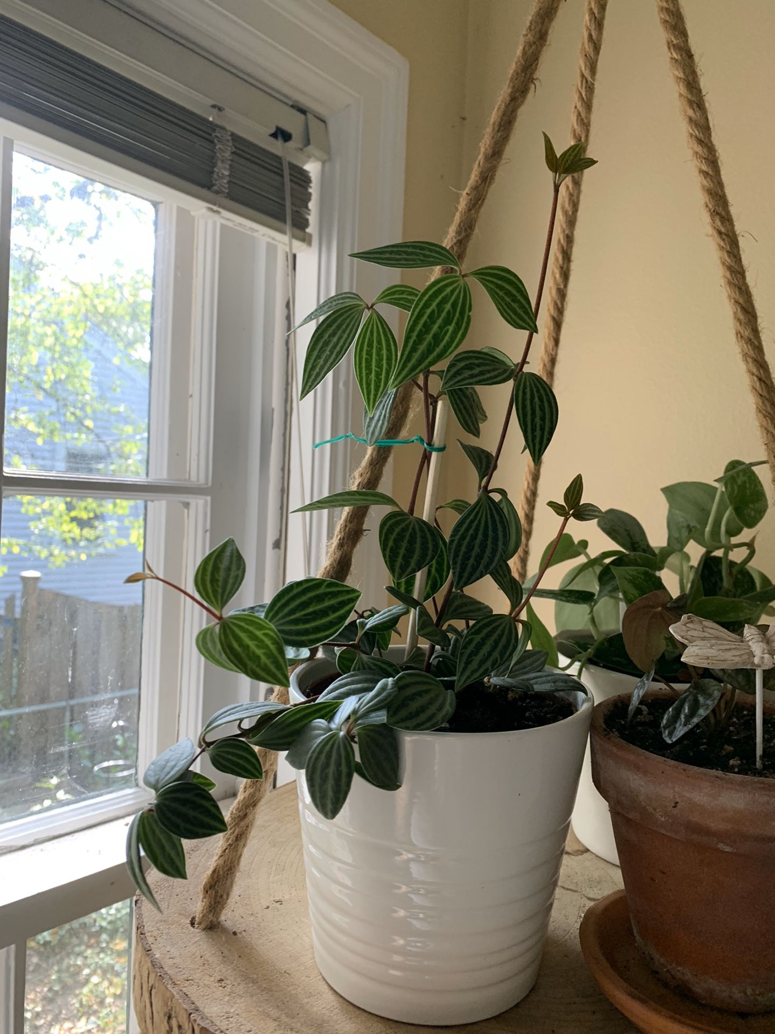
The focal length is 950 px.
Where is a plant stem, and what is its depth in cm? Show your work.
Position in the image: (529, 336)
Edges: (484, 491), (558, 185)
Size in the image = √((558 − 484)² + (491 − 185)²) = 315 px
True size ≈ 16.0 cm
Distance from the camera = focal length × true size / size in the image = 950 × 16.0 / 315 = 48.3 cm
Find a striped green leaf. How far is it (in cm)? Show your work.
Position in the image: (434, 327)
Edges: (397, 387), (462, 277)
Size in the image = √((462 − 397)² + (387 − 277)²) = 128 px
True size ≈ 5.8 cm
Distance from the camera = focal length × true size / size in the image = 950 × 5.8 / 128 = 43.0 cm
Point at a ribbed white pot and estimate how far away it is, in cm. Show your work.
Position in the image: (442, 868)
Edges: (365, 1008), (566, 695)
Size in the image = √((566 − 365)² + (1008 − 695)²) = 372 px
True size ≈ 17.9 cm
Distance from the camera = focal length × true size / size in the image = 950 × 17.9 / 372 = 45.7 cm
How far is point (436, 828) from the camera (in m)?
0.440
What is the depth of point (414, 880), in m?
0.447
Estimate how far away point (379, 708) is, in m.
0.424
